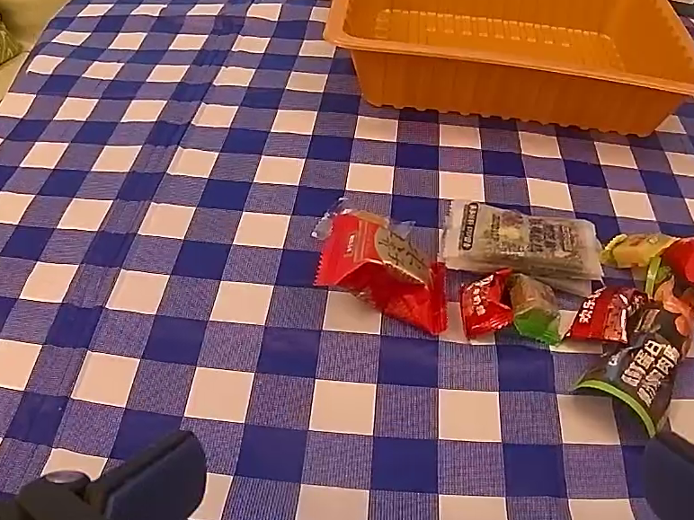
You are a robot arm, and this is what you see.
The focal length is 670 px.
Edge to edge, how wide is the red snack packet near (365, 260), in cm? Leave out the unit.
3.6
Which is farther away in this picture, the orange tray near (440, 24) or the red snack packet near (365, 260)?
orange tray
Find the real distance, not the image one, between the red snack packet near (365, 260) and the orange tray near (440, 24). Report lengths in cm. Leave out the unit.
33.2
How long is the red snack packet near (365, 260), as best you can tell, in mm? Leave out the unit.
64
